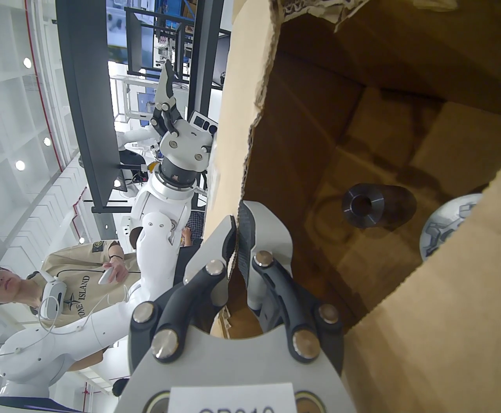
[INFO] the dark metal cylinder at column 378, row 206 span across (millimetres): 36
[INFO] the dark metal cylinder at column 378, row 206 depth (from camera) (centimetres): 14.6
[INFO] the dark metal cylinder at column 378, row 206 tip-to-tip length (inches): 2.5
